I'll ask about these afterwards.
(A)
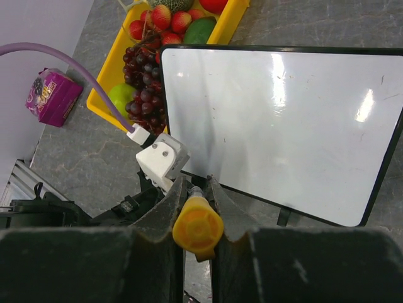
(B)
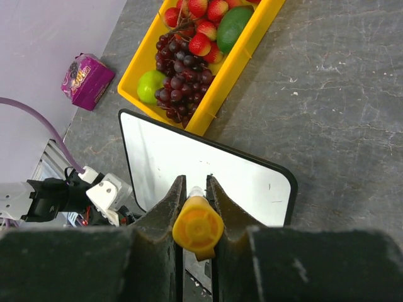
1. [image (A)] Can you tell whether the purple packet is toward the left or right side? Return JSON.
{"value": "left"}
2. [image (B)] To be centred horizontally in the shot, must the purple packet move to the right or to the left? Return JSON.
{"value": "right"}
